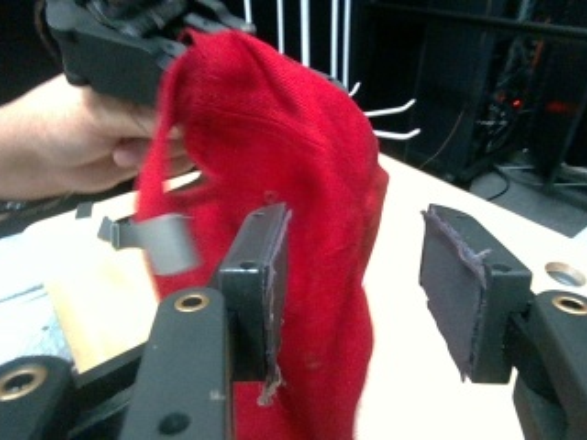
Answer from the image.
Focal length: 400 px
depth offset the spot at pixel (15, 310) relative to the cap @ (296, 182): 3.7 feet
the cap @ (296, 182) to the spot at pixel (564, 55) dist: 6.6 feet
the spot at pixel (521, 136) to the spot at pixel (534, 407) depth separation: 6.5 feet
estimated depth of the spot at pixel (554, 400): 0.2 feet
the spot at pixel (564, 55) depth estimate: 5.4 feet
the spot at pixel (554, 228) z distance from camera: 5.3 feet
